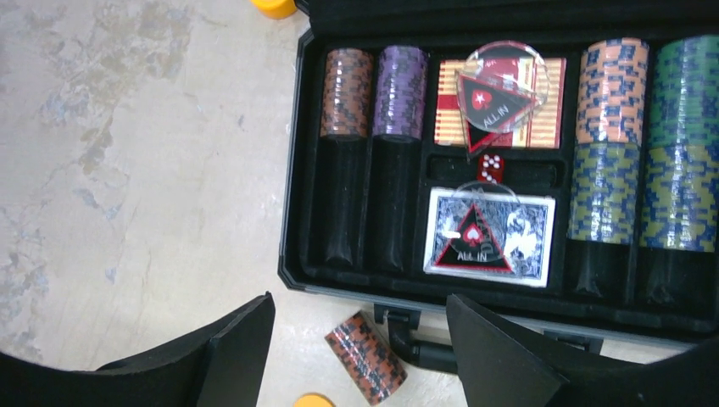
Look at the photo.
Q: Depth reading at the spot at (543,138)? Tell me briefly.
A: Estimated at 0.268 m.
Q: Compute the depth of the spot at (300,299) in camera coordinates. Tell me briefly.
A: Looks like 0.349 m.
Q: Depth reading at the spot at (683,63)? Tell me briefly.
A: The camera is 0.233 m from the spot at (683,63).
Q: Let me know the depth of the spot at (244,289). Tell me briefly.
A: Somewhere near 0.366 m.
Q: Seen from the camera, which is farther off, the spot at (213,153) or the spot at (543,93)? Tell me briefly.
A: I'd go with the spot at (213,153).
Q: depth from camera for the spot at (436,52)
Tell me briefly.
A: Approximately 0.289 m.
